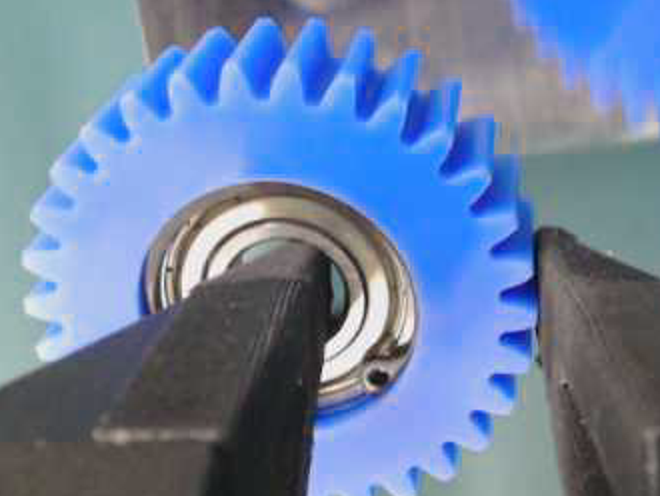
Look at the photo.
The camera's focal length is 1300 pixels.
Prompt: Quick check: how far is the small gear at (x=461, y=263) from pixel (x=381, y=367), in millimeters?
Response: 18mm.

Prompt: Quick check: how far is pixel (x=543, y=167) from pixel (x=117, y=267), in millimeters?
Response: 132mm.

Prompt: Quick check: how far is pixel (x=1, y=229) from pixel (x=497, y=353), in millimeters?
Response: 169mm.

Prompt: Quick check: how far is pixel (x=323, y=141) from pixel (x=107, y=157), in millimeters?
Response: 28mm.

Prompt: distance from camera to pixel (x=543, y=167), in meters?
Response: 0.281m.

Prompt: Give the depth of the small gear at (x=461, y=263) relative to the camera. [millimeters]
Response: 166mm.

